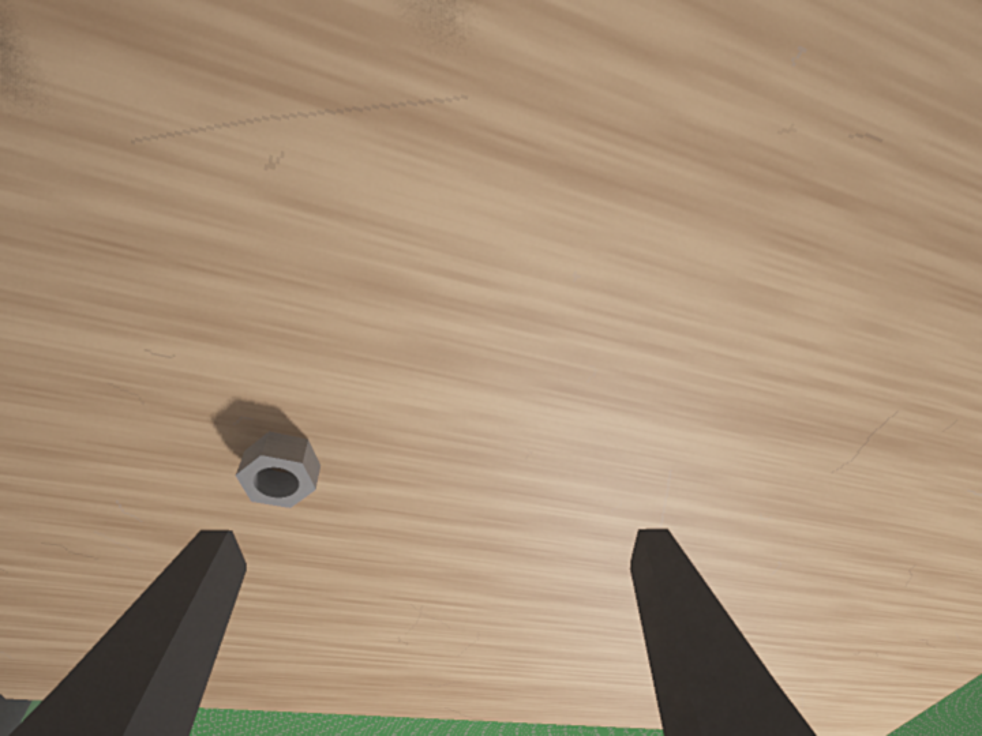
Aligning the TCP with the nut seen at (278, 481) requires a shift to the left.
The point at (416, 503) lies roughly 3.2 inches from the fingertips.
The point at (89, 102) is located 4.3 inches from the end effector's fingertips.
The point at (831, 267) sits 4.9 inches from the gripper's fingertips.
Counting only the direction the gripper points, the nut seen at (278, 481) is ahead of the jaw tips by 2.0 inches.
